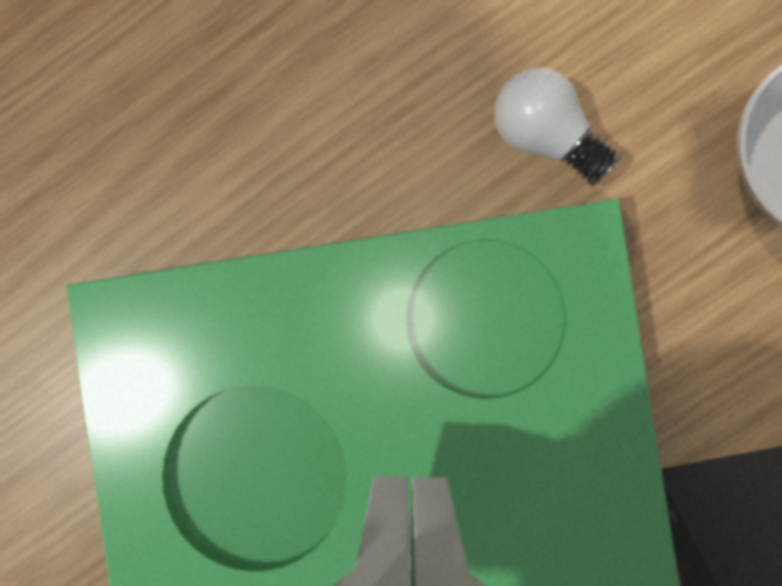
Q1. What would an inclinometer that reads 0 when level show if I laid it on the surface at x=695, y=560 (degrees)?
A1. 90°

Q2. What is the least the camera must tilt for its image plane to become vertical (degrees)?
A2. 88°

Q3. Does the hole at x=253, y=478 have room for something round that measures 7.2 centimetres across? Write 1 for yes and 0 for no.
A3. 0

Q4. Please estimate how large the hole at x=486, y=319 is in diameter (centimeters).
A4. 4.3 centimetres

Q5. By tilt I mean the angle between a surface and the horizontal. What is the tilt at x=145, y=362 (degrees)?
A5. 0°

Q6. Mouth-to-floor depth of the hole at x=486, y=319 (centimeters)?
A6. 0.3 centimetres

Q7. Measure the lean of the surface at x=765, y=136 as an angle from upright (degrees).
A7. 90°

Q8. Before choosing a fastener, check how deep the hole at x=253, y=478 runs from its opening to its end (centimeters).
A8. 0.4 centimetres

